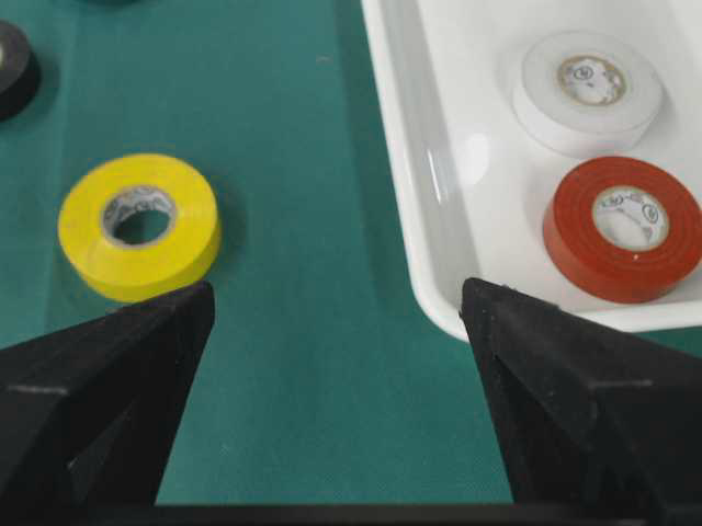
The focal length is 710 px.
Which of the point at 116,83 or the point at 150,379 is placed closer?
the point at 150,379

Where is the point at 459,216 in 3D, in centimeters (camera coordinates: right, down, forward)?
(5.7, -2.9, 35.9)

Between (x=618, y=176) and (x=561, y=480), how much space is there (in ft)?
0.879

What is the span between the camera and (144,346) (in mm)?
115

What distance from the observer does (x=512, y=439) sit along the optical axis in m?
0.124

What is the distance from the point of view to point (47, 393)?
0.292 ft

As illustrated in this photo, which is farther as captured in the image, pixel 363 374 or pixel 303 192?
pixel 303 192

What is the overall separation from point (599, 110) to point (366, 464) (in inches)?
8.56

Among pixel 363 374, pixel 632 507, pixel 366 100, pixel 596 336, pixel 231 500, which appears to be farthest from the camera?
pixel 366 100

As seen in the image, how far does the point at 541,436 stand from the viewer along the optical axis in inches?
4.82

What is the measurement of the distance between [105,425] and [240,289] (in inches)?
9.22

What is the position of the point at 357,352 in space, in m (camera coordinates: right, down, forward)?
(0.005, 0.036, 0.324)

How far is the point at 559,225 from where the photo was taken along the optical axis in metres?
0.336

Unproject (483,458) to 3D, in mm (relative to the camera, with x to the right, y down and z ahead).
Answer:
(58, 79, 302)

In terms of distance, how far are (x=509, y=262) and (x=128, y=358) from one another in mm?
265

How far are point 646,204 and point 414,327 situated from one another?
130 mm

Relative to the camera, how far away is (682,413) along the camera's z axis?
8.1 centimetres

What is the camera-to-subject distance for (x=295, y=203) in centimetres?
36.1

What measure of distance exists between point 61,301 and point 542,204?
240 millimetres

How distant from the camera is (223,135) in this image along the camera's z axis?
37.9 cm

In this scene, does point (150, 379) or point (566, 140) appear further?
point (566, 140)

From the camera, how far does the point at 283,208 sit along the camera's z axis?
359 millimetres

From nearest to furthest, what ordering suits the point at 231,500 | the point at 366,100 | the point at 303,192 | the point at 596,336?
the point at 596,336 < the point at 231,500 < the point at 303,192 < the point at 366,100
